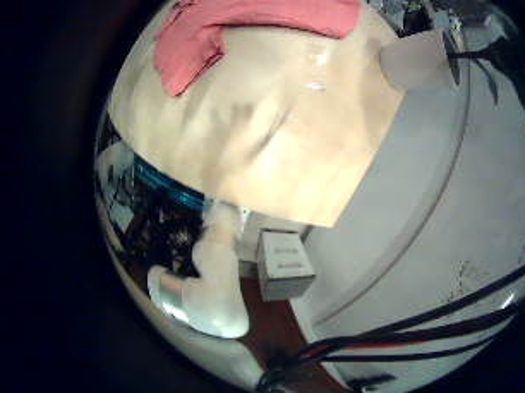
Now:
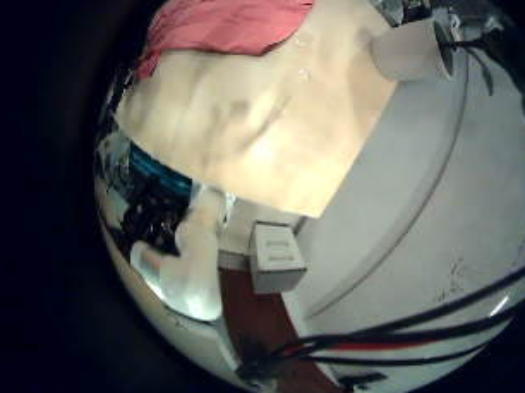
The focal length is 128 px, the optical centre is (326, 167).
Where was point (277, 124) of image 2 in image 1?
[291, 138]
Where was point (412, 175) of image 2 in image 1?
[420, 180]
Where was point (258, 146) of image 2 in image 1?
[272, 160]
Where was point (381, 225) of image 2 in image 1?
[390, 231]
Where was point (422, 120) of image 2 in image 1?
[428, 125]
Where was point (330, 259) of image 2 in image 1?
[339, 266]
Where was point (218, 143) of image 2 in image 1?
[232, 158]
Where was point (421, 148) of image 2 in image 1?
[427, 153]
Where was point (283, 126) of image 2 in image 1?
[298, 139]
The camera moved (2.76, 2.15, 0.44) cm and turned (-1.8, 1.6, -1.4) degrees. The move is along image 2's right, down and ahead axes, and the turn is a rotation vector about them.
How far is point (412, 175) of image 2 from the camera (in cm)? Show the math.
Same point in image 1: (420, 180)
Lens distortion: too large to triangulate
Depth by eye ≈ 65.5 cm
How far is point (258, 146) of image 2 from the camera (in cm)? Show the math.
Same point in image 1: (272, 160)
Lens distortion: too large to triangulate
Depth by eye ≈ 27.9 cm
